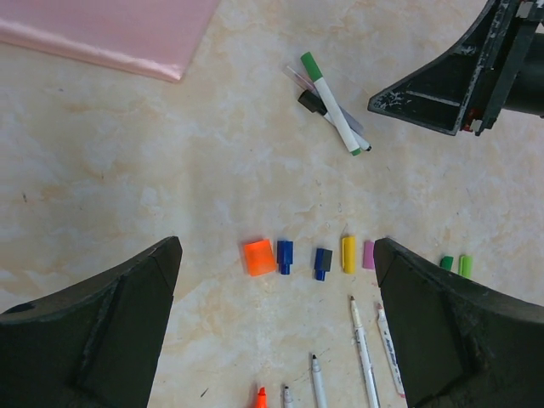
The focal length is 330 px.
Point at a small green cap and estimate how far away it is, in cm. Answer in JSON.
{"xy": [307, 59], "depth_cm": 35.2}
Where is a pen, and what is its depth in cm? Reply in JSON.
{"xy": [359, 331], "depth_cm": 35.6}
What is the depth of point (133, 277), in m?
0.103
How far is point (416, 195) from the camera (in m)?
0.426
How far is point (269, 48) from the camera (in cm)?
35.8
